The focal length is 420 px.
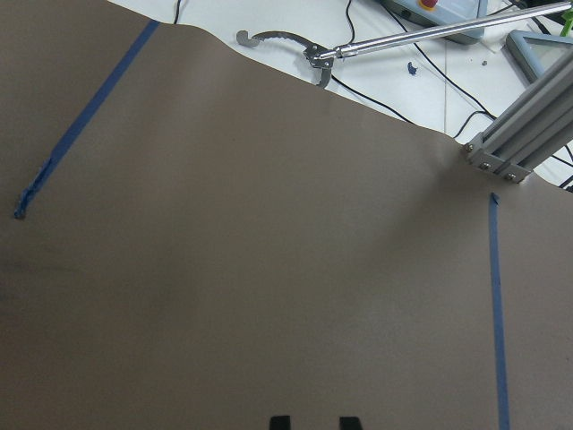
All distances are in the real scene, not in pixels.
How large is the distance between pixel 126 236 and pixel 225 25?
17.10 inches

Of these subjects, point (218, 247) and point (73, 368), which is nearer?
point (73, 368)

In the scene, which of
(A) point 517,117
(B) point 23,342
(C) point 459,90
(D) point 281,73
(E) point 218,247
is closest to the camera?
(B) point 23,342

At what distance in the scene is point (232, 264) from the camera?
1.062ft

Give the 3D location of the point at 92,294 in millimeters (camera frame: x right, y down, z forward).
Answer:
(-133, 52, 284)

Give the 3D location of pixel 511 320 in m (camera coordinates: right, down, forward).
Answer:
(0.204, 0.093, 0.377)

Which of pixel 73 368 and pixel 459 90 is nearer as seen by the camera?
pixel 73 368

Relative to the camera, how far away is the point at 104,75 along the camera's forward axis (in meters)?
0.378

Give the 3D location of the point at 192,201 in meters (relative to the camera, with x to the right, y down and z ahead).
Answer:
(-0.077, -0.013, 0.342)

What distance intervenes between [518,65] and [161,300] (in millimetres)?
842

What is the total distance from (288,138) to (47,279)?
239 millimetres

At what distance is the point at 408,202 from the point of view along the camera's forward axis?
41.3 centimetres

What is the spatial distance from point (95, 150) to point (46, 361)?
0.540 feet

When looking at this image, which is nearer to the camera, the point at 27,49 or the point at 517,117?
the point at 27,49

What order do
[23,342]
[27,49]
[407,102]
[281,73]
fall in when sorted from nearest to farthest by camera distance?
[23,342] → [27,49] → [281,73] → [407,102]

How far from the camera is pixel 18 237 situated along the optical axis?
0.288 m

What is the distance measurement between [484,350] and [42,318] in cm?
33.9

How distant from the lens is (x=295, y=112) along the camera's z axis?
0.427 m

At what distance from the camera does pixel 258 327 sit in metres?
0.305

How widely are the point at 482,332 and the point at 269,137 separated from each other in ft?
0.851

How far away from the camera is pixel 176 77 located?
40.3cm

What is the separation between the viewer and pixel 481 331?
14.21 inches

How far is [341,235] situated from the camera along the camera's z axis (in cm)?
36.9
